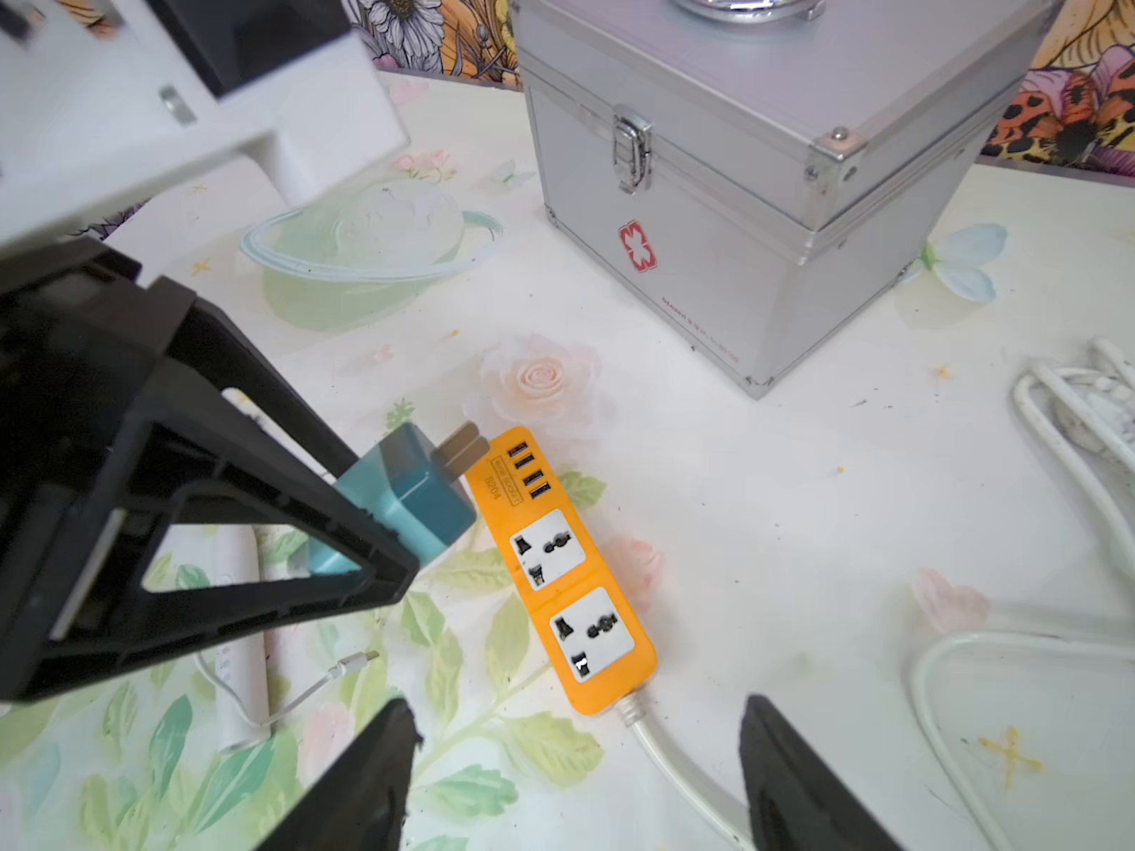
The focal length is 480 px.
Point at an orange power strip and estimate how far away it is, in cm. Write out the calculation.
Location: (589, 630)
Edges: (494, 440), (622, 696)
Size in pixels = sqrt((622 - 494)^2 + (696 - 440)^2) = 286 px
Actual size: about 15.4 cm
Depth = focal length * actual size / size in pixels = 480 * 15.4 / 286 = 25.8 cm
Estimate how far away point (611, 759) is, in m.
0.25
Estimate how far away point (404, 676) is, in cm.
27.6
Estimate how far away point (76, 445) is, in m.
0.09
